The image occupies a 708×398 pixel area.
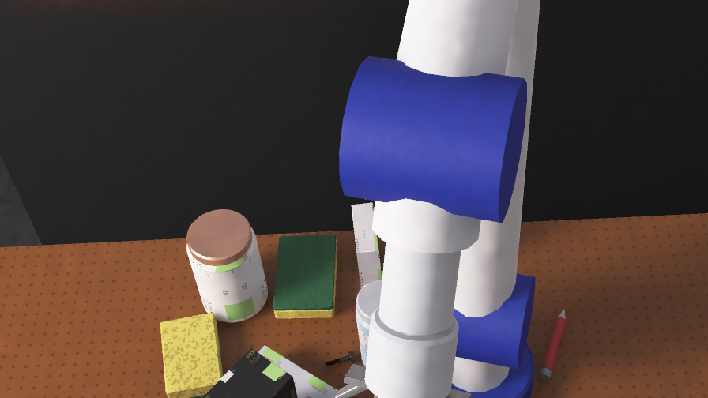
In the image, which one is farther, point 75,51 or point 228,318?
point 75,51

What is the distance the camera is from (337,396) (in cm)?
91.2

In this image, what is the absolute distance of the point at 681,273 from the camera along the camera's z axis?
143.7 centimetres

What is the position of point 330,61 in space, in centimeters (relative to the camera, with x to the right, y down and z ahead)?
(-3.3, -19.6, 166.5)

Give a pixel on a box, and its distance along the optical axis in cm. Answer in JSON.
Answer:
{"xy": [366, 243], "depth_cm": 139.7}

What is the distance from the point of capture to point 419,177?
2.538 ft

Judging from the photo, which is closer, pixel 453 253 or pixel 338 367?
pixel 453 253

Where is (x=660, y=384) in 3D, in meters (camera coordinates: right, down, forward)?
(0.353, 0.214, 1.340)

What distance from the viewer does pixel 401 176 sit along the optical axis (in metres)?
0.777

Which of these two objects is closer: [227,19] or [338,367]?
[338,367]

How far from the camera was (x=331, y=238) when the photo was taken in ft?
4.866

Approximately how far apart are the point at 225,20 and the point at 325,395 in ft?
1.861

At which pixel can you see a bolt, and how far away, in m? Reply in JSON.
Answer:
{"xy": [342, 359], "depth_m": 1.383}

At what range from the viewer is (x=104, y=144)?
179.7cm

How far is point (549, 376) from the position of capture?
1.347m

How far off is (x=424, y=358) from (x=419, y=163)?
16.1 cm

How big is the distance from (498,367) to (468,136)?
58.1 cm

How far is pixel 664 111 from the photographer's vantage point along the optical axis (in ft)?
5.716

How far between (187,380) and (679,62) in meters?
0.835

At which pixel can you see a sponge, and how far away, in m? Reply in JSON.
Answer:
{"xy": [306, 276], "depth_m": 1.448}
